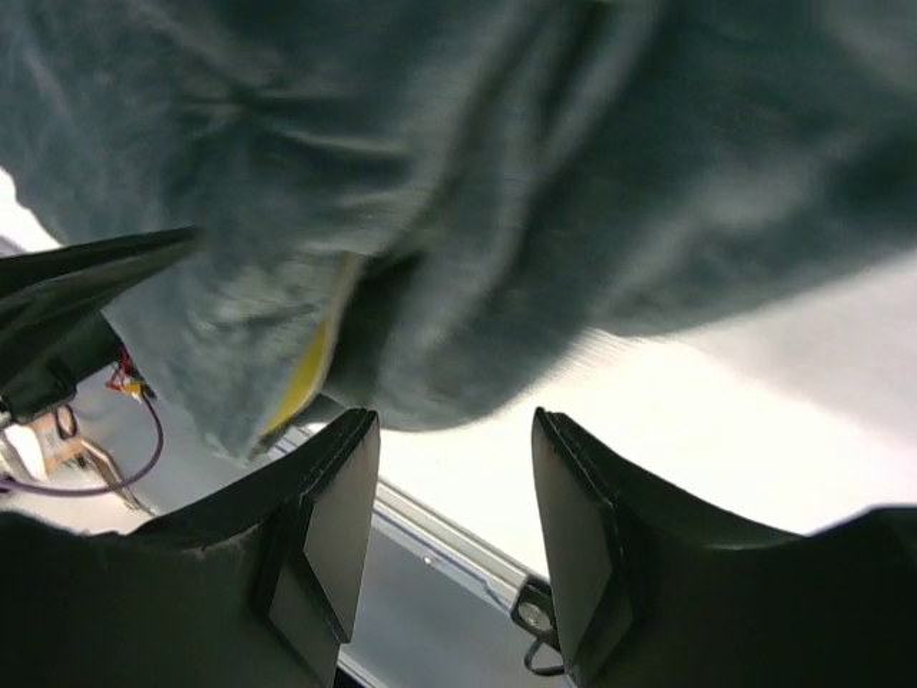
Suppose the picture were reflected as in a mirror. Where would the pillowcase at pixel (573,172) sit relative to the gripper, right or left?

left

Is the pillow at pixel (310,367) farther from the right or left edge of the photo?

right

